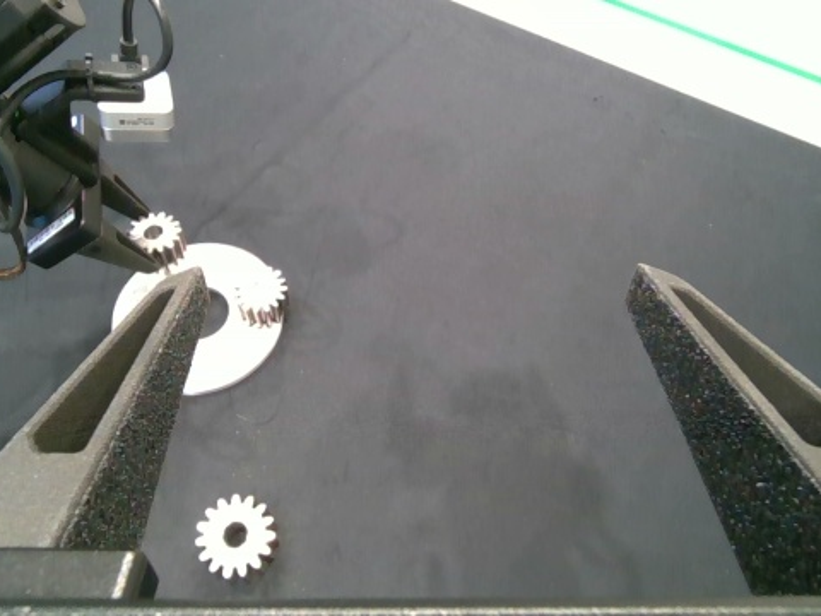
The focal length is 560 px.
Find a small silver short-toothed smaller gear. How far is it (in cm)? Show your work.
Location: (235, 539)
Edge pixels: (228, 501), (243, 577)
Span in pixels = sqrt((243 - 228)**2 + (577 - 501)**2) = 77 px
Real span ~ 4.8 cm
Distance = focal length * real span / span in pixels = 560 * 4.8 / 77 = 34.9 cm
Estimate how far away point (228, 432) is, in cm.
41.5
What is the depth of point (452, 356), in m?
0.45
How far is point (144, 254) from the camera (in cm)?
42.7
